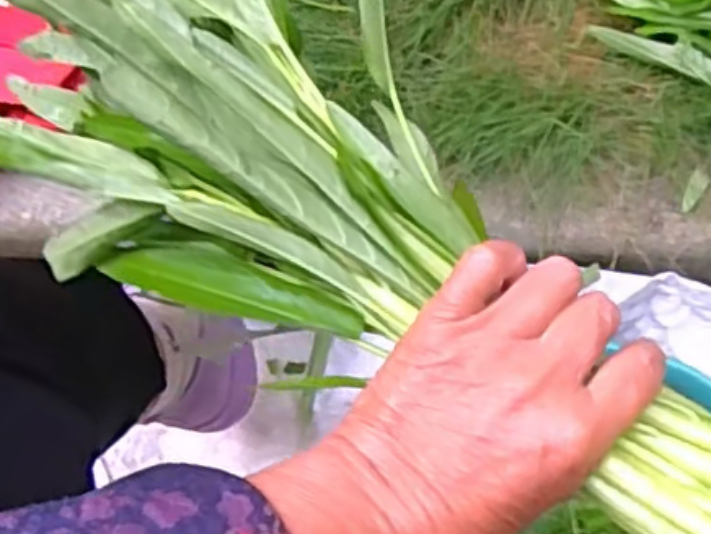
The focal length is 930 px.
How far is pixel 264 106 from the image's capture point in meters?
0.337

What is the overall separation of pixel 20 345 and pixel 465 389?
0.170 meters

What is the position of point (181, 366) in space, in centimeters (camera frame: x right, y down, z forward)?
(-11.3, 6.7, 63.7)

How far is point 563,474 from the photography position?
303 mm

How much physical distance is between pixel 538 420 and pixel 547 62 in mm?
489

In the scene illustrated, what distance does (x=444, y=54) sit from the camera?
2.438ft

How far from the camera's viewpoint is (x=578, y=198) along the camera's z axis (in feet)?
2.239

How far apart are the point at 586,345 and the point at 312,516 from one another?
10.9 centimetres

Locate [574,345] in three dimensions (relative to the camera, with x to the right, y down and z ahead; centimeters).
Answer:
(7.6, 2.7, 31.4)

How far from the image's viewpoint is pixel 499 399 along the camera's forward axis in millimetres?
304

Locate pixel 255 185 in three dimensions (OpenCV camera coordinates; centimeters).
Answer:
(-3.3, -2.8, 32.8)

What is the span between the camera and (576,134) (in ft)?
2.247

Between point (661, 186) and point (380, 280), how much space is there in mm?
410

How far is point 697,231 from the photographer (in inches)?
26.56

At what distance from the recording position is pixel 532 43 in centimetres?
74.3

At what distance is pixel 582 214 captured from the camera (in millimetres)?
680

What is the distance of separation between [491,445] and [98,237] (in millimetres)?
225
